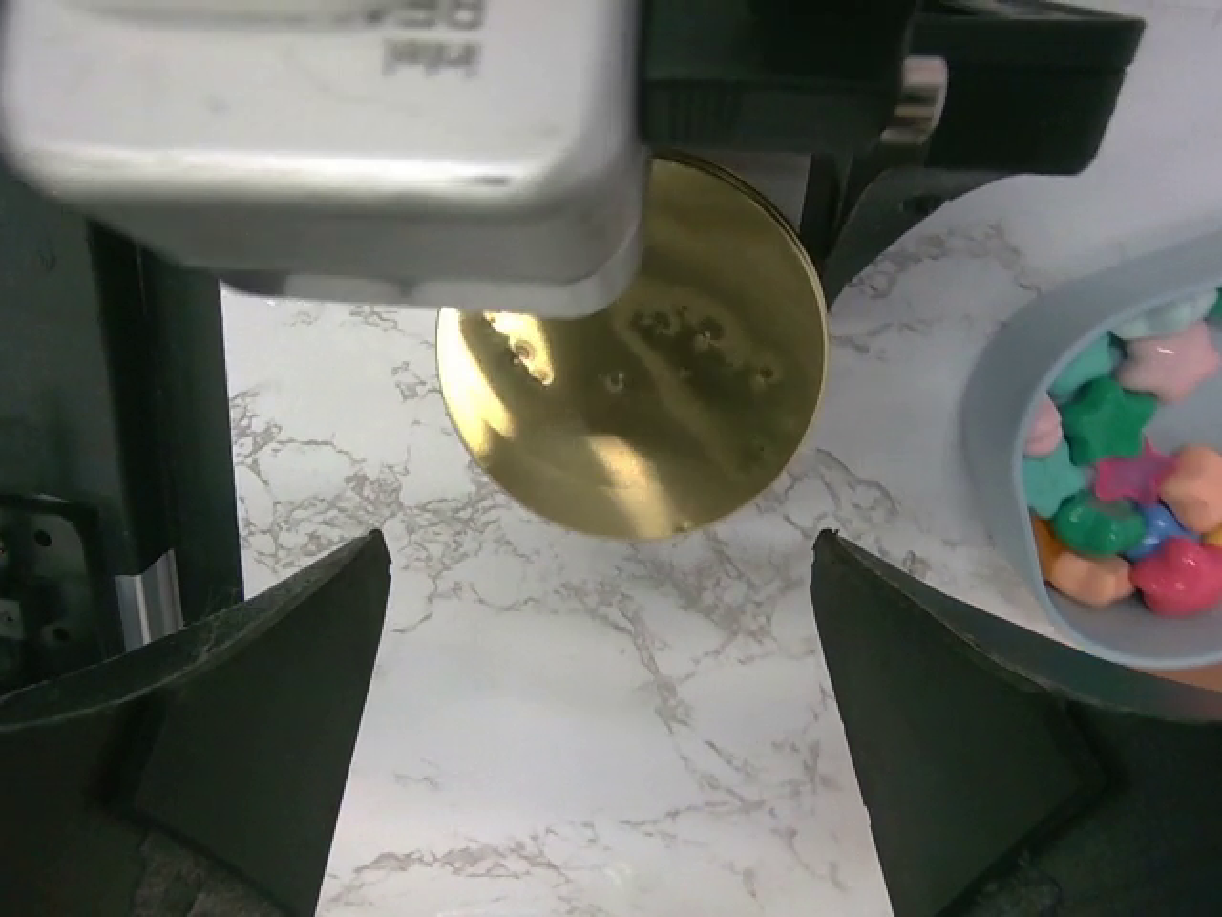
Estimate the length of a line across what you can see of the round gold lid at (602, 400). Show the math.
True size: about 8.0 cm
Opposite edges: (493, 479), (806, 256)
Size in the image = sqrt((806 - 493)^2 + (479 - 256)^2) = 384 px
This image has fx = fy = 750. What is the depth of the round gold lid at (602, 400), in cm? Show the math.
Depth = focal length * true size / size in the image = 750 * 8.0 / 384 = 15.6 cm
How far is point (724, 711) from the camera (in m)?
0.27
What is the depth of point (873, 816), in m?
0.12
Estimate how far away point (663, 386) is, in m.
0.15
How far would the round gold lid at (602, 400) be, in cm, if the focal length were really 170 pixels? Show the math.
Depth = focal length * true size / size in the image = 170 * 8.0 / 384 = 3.5 cm
